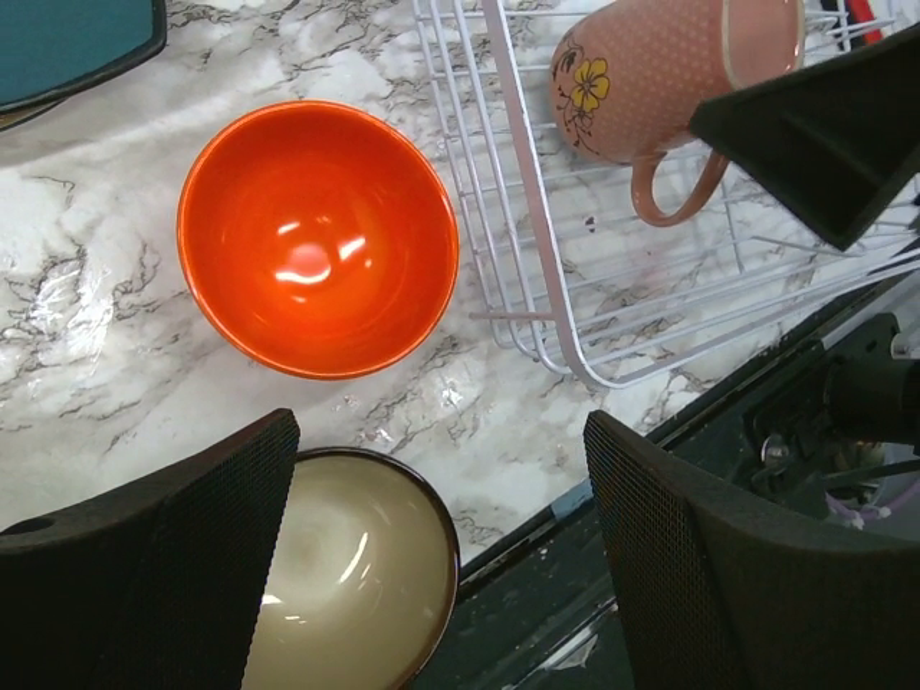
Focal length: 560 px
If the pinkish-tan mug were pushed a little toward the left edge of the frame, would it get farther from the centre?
No.
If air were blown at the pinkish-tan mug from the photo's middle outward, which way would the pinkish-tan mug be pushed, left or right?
Right.
